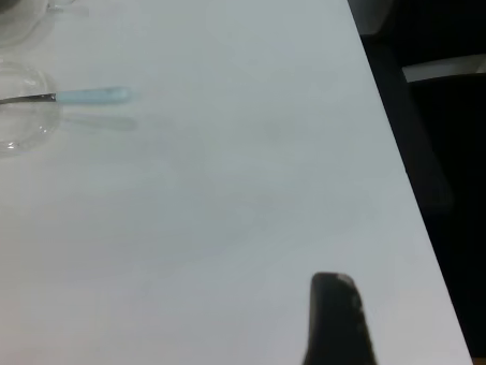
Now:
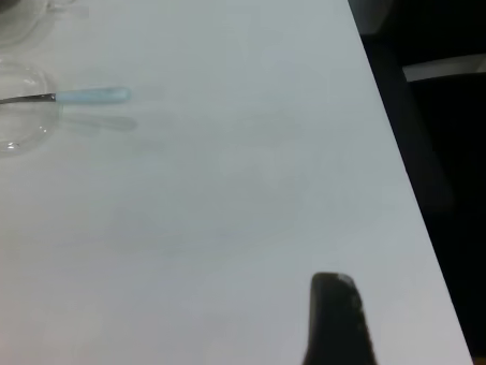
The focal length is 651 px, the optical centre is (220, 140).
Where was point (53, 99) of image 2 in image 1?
[53, 99]
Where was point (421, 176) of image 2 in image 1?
[420, 176]
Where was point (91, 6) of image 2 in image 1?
[91, 7]
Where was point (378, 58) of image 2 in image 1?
[378, 58]
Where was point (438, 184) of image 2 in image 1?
[438, 184]
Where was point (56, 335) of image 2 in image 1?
[55, 334]
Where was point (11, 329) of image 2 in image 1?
[10, 328]
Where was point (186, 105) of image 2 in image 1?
[185, 105]
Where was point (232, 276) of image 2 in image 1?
[231, 276]
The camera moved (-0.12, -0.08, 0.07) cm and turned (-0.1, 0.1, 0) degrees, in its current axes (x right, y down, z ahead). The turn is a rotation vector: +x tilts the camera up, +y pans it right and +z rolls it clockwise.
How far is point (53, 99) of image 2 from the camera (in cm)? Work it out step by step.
Same point in image 1: (53, 99)
Lens distortion: small
With the camera's turn undone = (53, 99) rotated by (0.1, -0.1, 0) degrees = (52, 98)
Parallax in x = 52 − 53 = -1 px, too small to triangulate
Estimated depth ≈ 53.6 cm
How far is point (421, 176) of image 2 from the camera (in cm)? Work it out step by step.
Same point in image 1: (420, 176)
Lens distortion: small
With the camera's turn undone = (420, 176) rotated by (0.1, -0.1, 0) degrees = (419, 175)
Parallax in x = 419 − 421 = -2 px, too small to triangulate
Estimated depth ≈ 72.2 cm
